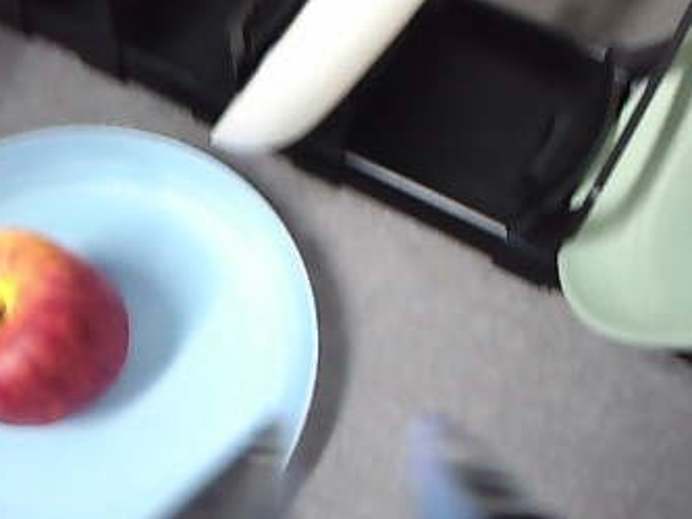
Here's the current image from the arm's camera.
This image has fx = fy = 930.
How far away does the apple at (x=19, y=326) sit from the point where this was shot, in cm? Number only.
32.3
Depth to the plate at (x=194, y=304), please. (Unit: cm) Number only.
39.4
Checking: how far is the spot at pixel (x=92, y=482) from my camera right now, in cm? Number only.
36.5
In this picture, how far from the camera is the spot at pixel (x=136, y=385), in cm? Number only.
38.1
The spot at pixel (x=628, y=324) and the spot at pixel (x=514, y=216): which one is nearer to the camera?
spot at pixel (x=628, y=324)
Distance of the spot at pixel (x=117, y=189) from the lens, in cm? Number only.
41.4
